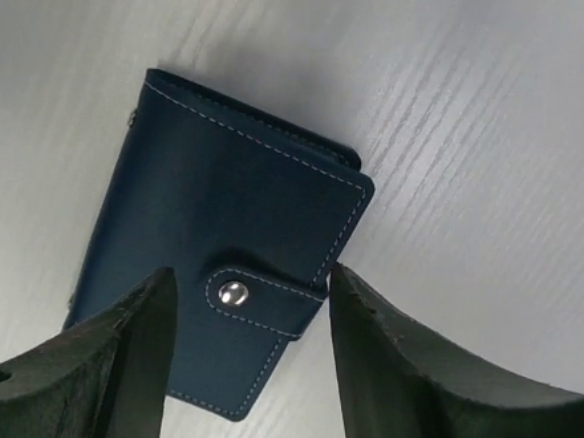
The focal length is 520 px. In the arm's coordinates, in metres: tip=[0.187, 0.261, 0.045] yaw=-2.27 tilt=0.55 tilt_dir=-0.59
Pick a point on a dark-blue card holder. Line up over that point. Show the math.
Dark-blue card holder: at (227, 194)
Going straight down, the gripper lands at: (258, 250)
Error right in the picture ≈ -0.009 m
Error up in the picture ≈ 0.019 m
Picture right, in the arm's axes = (cos(yaw), sin(yaw)) = (cos(-2.27), sin(-2.27)) = (-0.644, -0.765)
Picture up, in the arm's axes = (-sin(yaw), cos(yaw)) = (0.765, -0.644)
Move = error right · picture right + error up · picture up = -0.009 · (-0.644, -0.765) + 0.019 · (0.765, -0.644) = (0.020, -0.005) m
Target = tip + move = (0.187, 0.261) + (0.020, -0.005) = (0.207, 0.256) m
Distance to move = √(0.020² + (-0.005)²) = 0.021 m
Already lined up (within 0.02 m)? 0.021 ≥ 0.02, so no
